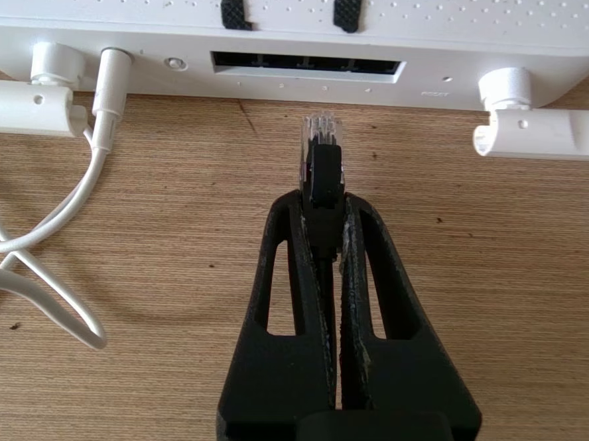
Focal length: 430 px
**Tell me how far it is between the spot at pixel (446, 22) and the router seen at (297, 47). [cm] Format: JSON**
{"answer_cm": 4}

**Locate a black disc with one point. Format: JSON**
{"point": null}

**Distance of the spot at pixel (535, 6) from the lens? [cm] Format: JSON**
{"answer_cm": 12}

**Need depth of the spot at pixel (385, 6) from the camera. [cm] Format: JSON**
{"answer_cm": 12}

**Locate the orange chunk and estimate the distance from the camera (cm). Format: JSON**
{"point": null, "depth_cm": null}

